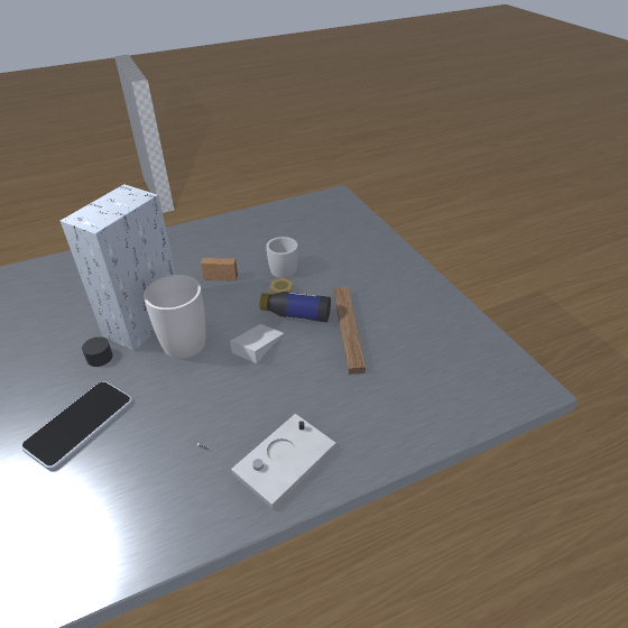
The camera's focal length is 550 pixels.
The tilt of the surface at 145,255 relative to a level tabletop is 90 deg.
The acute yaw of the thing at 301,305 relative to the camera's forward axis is 78 deg.
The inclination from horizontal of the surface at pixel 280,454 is 1 deg.
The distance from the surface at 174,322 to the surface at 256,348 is 0.130m.
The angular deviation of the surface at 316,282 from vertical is 90 deg.
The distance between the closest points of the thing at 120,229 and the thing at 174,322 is 0.018m.
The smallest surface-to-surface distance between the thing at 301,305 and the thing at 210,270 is 0.093m.
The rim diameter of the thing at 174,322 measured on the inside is 0.077m.
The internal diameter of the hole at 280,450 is 0.037m.
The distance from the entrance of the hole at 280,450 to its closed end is 0.004m.
